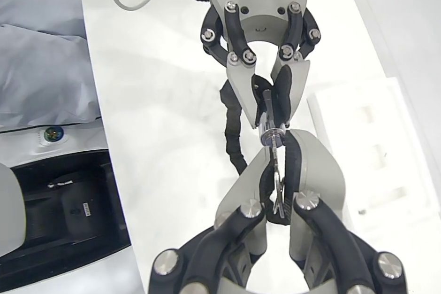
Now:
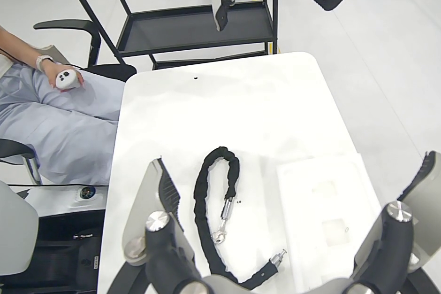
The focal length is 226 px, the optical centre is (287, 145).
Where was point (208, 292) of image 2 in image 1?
on the gripper
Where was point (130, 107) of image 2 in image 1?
[96, 14]
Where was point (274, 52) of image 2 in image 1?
out of view
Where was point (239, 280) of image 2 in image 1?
hidden
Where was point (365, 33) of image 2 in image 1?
out of view
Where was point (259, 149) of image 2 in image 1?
hidden
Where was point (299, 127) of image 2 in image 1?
[324, 45]
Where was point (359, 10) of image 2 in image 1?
out of view
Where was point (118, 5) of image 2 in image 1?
out of view
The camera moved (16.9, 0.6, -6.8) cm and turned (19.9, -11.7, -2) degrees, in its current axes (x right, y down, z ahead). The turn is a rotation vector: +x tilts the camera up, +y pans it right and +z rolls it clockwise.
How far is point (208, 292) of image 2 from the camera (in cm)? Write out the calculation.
In image 1: it moves with the camera, so can't triangulate
Estimated depth ≈ 5.8 cm
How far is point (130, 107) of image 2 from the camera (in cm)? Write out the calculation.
In image 1: (96, 14)
Lens distortion: too large to triangulate
Estimated depth ≈ 61.1 cm
